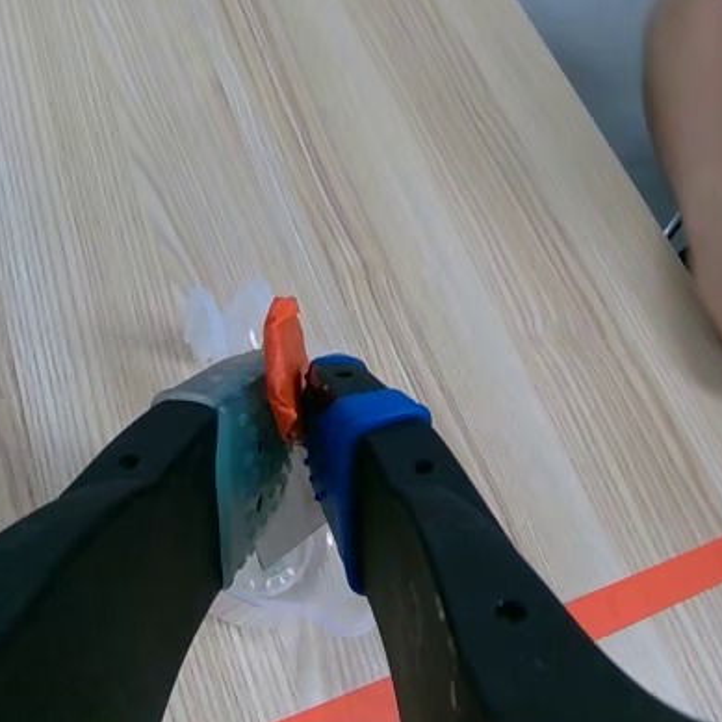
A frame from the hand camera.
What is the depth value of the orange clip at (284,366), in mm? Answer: 119 millimeters.
